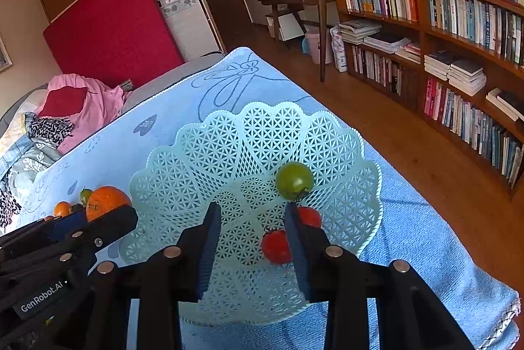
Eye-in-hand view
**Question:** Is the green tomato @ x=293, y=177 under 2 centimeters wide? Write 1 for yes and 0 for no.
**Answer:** 0

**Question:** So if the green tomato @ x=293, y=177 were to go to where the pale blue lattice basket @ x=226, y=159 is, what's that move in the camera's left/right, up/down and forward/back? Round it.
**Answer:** left by 7 centimeters, then up by 1 centimeter, then forward by 6 centimeters

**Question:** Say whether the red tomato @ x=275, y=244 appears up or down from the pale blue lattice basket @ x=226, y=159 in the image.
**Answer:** down

